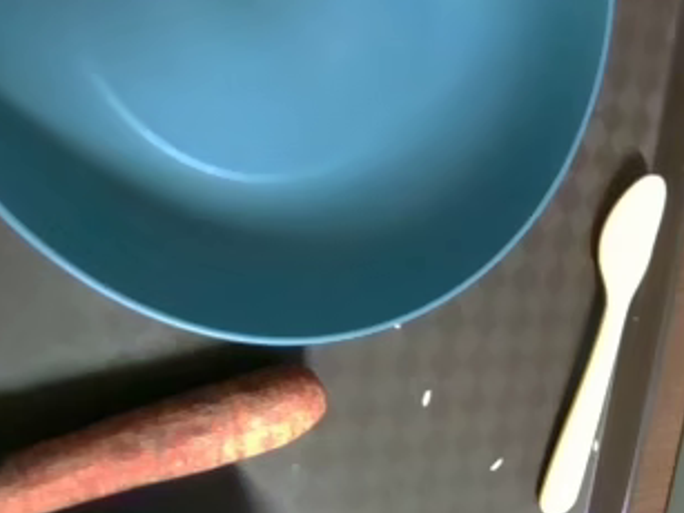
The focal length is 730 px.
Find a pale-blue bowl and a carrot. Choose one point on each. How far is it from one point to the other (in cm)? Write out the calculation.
Pale-blue bowl: at (259, 112), depth ≈ 23.0 cm
Carrot: at (208, 429), depth ≈ 22.1 cm
Offset in the image plane ≈ 10.0 cm
Depth offset = 23.0 - 22.1 = 0.9 cm
Distance = √(offset in the image plane² + depth offset²) = √(10.0² + 0.9²) = 10.0 cm
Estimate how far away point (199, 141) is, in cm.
22.3
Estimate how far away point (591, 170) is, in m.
0.310
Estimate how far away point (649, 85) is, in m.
0.315
